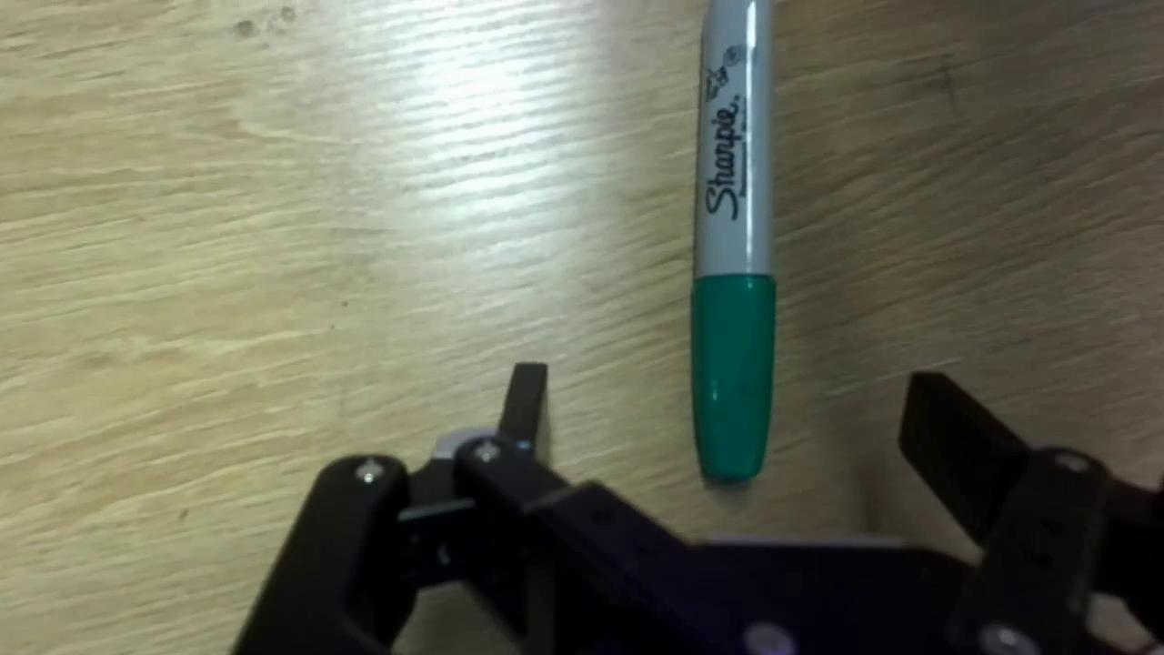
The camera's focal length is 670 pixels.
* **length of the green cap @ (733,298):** 2.1 inches
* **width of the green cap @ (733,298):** 0.8 inches
